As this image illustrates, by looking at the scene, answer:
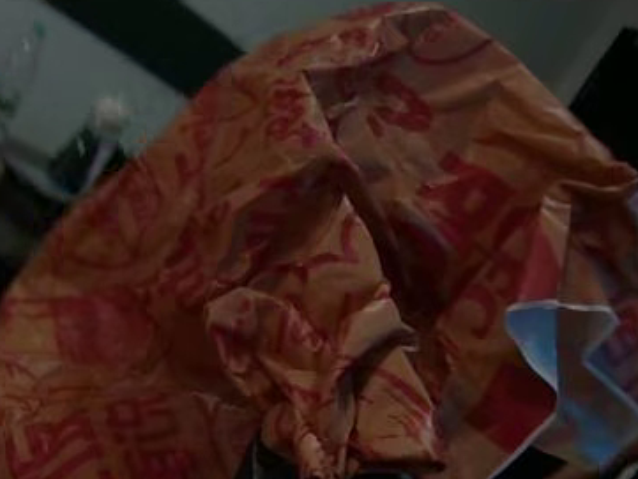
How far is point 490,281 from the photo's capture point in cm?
12.6

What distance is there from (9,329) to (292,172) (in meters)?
0.069

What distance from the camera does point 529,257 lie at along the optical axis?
0.413 feet

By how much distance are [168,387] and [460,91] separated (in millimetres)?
81

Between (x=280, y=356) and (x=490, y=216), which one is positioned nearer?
(x=280, y=356)

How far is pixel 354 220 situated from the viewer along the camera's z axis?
0.114 meters

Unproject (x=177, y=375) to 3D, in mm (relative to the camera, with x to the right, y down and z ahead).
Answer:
(-24, 23, 122)

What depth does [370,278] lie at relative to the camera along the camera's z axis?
0.105 metres

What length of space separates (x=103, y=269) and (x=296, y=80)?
0.053 metres

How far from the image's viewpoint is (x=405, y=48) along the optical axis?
5.87 inches

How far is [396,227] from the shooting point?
138 millimetres

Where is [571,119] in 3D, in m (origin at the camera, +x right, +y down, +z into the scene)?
(0.051, -0.024, 0.157)

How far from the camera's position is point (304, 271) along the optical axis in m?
0.112

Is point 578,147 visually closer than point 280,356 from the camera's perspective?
No

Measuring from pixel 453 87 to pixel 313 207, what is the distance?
0.154ft

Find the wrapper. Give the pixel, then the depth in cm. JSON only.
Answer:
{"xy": [322, 280], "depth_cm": 10.8}

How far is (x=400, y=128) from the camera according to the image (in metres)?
0.146

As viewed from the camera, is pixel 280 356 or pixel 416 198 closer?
pixel 280 356
